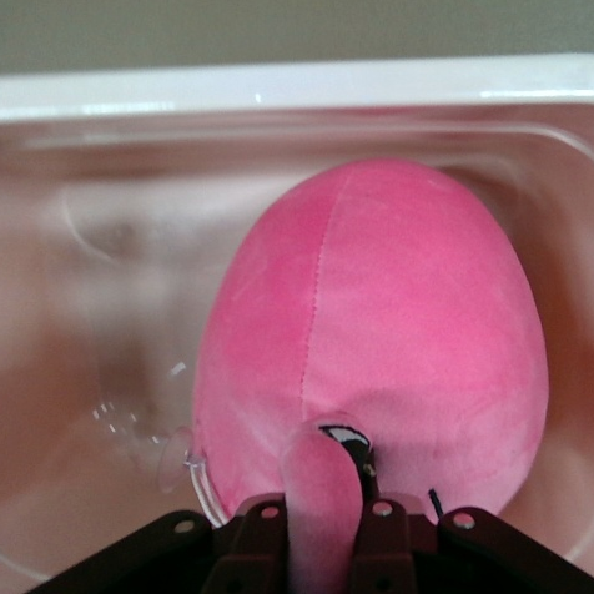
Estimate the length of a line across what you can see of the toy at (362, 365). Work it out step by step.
Actual span: about 14.3 cm
Endpoints: (195, 447), (527, 285)
Span in pixels = sqrt((527 - 195)^2 + (447 - 285)^2) = 369 px
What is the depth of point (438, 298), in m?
0.170
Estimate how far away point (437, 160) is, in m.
0.265
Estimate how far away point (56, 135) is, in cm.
15.6
